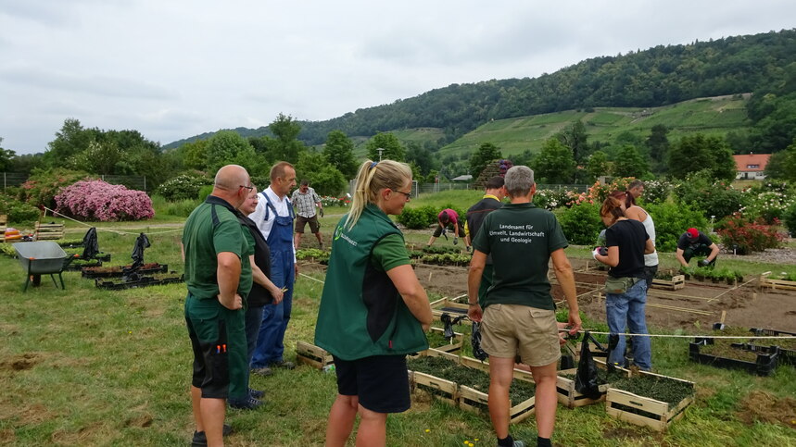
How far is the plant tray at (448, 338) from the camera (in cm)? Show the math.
Edges: (428, 337), (463, 343)
Physical span ≈ 40.0 cm
Apparent span = √((463 − 428)² + (343 − 337)²) = 36 px
Focal length ≈ 500 px
Depth = focal length × physical span ÷ apparent span = 500 × 40.0 ÷ 36 = 555.6 cm
